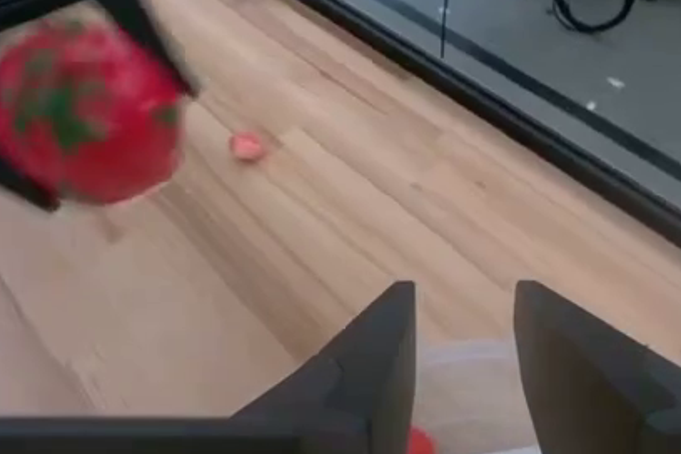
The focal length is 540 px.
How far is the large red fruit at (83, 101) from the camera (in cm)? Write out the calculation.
Real size ≈ 4.8 cm
Edges: (74, 197), (91, 26)
Size in pixels = √((91 − 74)² + (197 − 26)²) = 172 px
Distance = focal length × real size ÷ size in pixels = 540 × 4.8 ÷ 172 = 15.1 cm
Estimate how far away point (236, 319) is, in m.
0.383
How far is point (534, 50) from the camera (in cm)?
203.5
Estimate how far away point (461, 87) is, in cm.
53.0
